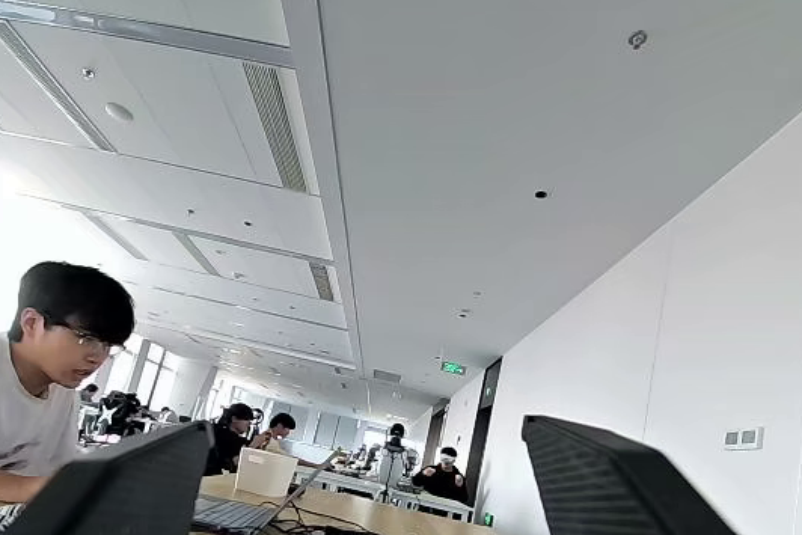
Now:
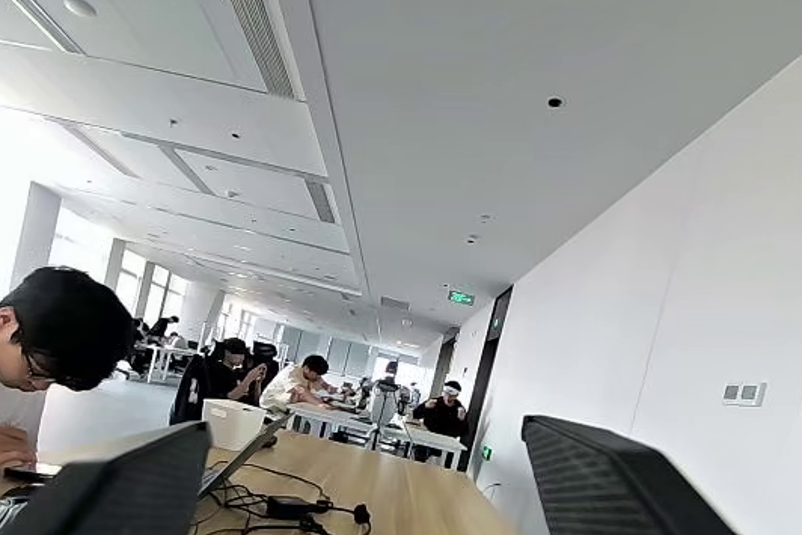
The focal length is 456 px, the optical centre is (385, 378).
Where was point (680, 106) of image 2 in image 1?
[645, 198]
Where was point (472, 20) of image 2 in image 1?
[469, 130]
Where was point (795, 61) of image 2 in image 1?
[740, 159]
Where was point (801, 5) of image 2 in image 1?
[742, 114]
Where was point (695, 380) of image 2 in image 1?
[691, 426]
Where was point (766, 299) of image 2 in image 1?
[745, 350]
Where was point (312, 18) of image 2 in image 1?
[332, 128]
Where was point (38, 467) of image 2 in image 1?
hidden
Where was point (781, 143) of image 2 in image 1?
[737, 224]
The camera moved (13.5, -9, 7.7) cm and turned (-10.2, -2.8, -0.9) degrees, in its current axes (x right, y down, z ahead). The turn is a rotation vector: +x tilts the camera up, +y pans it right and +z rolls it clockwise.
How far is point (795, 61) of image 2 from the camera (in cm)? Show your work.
Same point in image 1: (740, 159)
Lens distortion: too large to triangulate
Depth ≈ 125.0 cm
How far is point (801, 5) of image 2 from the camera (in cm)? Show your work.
Same point in image 1: (742, 114)
Lens distortion: too large to triangulate
Depth ≈ 110.8 cm
